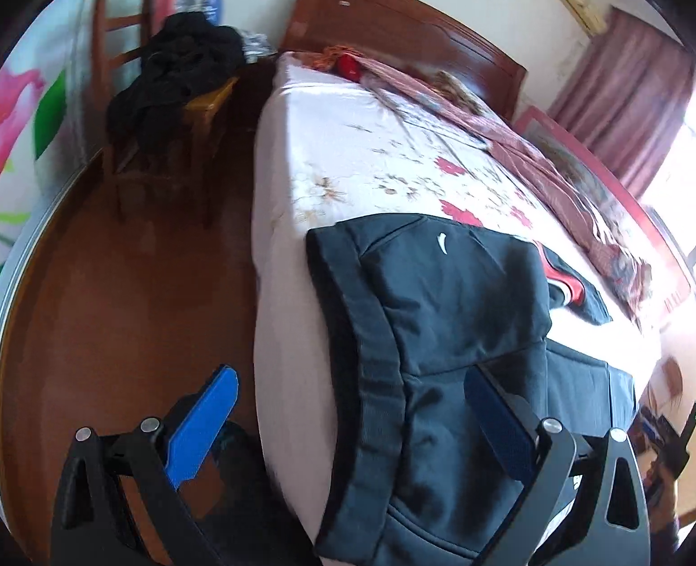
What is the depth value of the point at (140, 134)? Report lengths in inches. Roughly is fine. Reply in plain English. The distance from the camera to the point at (140, 134) is 19in.
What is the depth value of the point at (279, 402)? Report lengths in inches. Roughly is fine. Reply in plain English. The distance from the camera to the point at (279, 402) is 8in.
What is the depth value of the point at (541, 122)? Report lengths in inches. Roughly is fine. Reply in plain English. The distance from the camera to the point at (541, 122) is 57in.
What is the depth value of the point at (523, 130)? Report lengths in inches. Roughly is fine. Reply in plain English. The distance from the camera to the point at (523, 130) is 64in.
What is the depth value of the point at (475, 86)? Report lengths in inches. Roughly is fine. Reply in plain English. The distance from the camera to the point at (475, 86) is 59in.
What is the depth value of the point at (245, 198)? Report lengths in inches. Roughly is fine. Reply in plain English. The distance from the camera to the point at (245, 198) is 42in.
